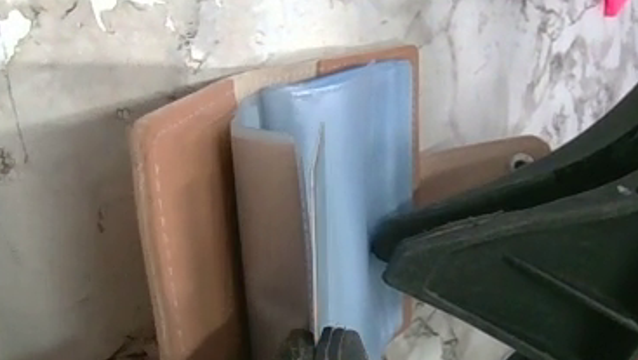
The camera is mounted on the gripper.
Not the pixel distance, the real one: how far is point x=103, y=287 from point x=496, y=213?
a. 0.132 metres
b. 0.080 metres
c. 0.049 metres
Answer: a. 0.132 metres
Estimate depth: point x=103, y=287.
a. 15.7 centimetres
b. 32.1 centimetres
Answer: a. 15.7 centimetres
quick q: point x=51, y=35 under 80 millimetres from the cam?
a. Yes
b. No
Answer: b. No
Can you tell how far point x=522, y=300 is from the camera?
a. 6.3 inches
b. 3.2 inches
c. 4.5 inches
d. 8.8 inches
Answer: d. 8.8 inches
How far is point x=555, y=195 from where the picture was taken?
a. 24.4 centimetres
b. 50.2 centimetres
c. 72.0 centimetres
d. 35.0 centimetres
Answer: a. 24.4 centimetres
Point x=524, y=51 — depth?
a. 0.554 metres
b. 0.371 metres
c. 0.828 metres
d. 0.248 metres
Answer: b. 0.371 metres
